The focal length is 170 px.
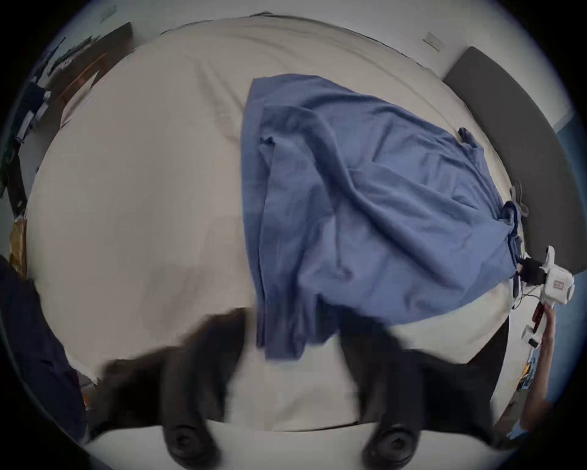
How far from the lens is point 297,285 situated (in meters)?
0.134

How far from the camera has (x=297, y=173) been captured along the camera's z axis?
0.491ft

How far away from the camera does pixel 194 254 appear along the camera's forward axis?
0.124 meters

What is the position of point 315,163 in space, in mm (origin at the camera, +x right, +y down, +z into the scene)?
(21, -70, 158)

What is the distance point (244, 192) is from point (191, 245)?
62 millimetres

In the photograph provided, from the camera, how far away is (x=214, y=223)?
0.431 feet

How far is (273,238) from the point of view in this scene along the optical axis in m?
0.137

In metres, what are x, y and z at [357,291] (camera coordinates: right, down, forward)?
(0.055, 0.048, 0.141)

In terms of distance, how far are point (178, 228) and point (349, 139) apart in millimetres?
191

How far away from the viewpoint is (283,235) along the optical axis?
0.138 metres

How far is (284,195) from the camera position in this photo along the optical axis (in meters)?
0.142

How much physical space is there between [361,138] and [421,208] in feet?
0.350

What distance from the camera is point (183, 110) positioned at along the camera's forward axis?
0.491ft

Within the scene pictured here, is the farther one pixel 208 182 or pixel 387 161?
pixel 387 161

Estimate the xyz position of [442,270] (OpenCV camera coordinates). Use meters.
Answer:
(0.166, 0.039, 0.145)

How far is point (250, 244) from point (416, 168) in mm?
213

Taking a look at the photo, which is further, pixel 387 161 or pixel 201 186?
pixel 387 161

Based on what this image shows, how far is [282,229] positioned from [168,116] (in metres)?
0.206

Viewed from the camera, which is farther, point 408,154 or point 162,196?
point 408,154

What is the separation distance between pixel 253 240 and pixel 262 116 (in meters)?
0.136

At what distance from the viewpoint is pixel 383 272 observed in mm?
154
